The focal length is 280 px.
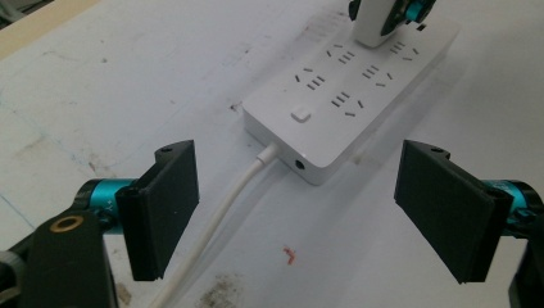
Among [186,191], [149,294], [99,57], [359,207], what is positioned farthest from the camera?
[99,57]

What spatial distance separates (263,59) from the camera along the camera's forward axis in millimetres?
288

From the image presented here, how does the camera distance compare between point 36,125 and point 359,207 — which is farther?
point 36,125

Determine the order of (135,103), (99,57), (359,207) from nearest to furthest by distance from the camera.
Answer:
(359,207) → (135,103) → (99,57)

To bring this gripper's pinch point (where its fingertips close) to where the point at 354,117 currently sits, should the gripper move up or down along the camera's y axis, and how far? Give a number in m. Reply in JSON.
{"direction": "up", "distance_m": 0.036}

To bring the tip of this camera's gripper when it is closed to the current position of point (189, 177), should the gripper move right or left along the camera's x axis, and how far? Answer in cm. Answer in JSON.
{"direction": "left", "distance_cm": 3.9}

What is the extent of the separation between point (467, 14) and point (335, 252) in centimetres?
32.1

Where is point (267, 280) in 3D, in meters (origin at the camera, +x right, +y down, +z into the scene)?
(-0.003, 0.084, 0.184)

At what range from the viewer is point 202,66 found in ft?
0.935

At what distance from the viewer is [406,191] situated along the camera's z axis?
10.7 cm

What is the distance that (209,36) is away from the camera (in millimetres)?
307

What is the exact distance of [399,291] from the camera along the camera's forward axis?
0.590ft

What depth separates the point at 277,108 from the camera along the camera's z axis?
0.218m

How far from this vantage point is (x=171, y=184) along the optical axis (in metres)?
0.084

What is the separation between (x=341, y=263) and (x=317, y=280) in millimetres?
20

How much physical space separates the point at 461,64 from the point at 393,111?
0.104 metres

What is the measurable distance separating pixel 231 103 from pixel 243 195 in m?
0.093

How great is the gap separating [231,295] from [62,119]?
220 mm

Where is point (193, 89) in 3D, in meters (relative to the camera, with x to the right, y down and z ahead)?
(-0.077, -0.063, 0.269)

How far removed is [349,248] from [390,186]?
0.196ft

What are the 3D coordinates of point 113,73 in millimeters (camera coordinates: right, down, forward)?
(-162, -82, 282)

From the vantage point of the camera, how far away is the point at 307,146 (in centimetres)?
20.0

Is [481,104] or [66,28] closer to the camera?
[481,104]

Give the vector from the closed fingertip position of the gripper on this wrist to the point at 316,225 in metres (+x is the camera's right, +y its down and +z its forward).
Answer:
(0.022, 0.044, 0.089)

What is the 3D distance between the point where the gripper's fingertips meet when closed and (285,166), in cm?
11.3

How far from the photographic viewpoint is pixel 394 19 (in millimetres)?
224
